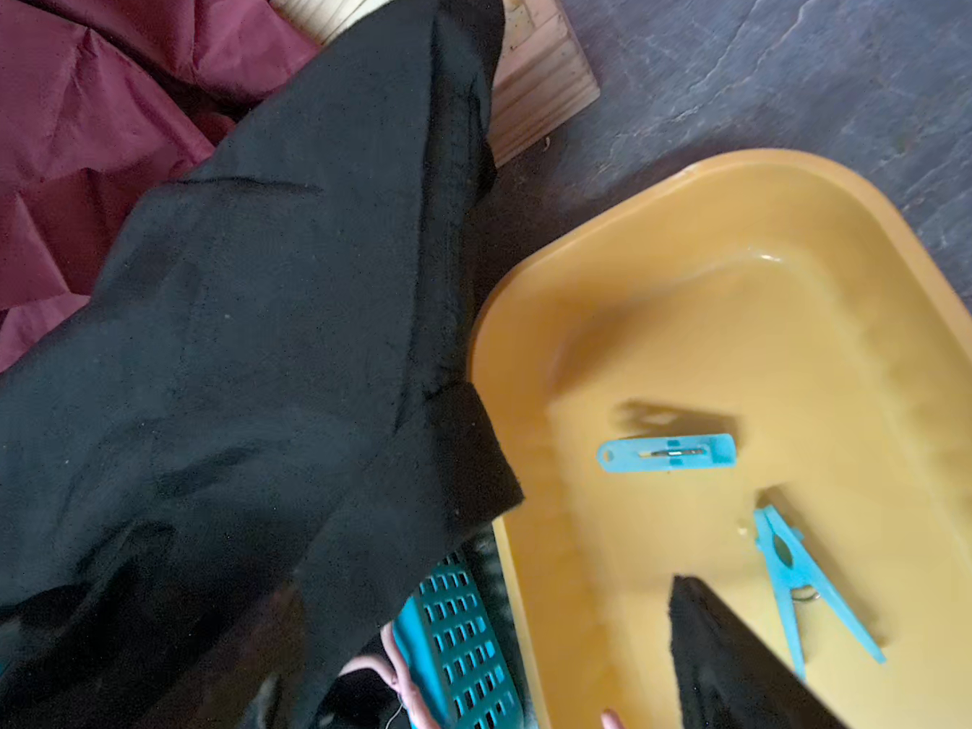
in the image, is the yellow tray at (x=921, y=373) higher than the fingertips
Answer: Yes.
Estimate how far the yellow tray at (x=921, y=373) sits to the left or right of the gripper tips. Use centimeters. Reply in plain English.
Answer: Centering the tool tip on the yellow tray at (x=921, y=373) calls for a sideways translation of 14.9 cm right.
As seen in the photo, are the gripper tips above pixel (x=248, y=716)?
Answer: Yes.
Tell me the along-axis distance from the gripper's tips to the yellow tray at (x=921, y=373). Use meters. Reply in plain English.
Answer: Only counting the approach direction, the yellow tray at (x=921, y=373) is forward of the fingertip plane by 0.080 m.
